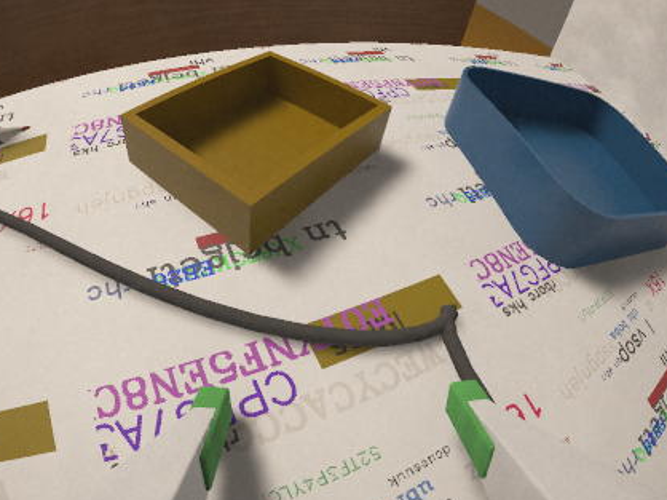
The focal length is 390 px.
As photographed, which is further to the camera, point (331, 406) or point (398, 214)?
point (398, 214)

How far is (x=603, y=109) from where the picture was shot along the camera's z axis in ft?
0.945

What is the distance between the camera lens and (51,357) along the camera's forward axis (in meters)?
0.113

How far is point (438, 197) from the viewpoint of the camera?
0.206m

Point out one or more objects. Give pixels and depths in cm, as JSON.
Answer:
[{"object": "tray", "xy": [254, 142], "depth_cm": 20.2}]

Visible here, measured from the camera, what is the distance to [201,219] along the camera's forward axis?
16.7 centimetres

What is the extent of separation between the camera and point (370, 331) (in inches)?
5.55

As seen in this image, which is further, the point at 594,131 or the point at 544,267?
the point at 594,131

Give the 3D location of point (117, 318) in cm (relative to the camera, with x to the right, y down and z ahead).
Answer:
(-8.0, 2.6, 13.0)

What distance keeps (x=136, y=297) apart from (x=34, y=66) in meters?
0.436

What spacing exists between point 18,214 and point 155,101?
0.090 metres

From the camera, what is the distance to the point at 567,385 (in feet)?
0.478

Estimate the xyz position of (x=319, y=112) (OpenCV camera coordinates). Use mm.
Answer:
(-8, -82, 226)

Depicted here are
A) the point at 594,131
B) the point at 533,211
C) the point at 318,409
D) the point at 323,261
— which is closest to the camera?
the point at 318,409

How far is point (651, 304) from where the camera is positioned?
0.619ft

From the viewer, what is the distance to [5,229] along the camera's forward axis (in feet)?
0.460

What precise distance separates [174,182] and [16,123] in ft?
0.485

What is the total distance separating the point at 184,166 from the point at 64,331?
0.082m
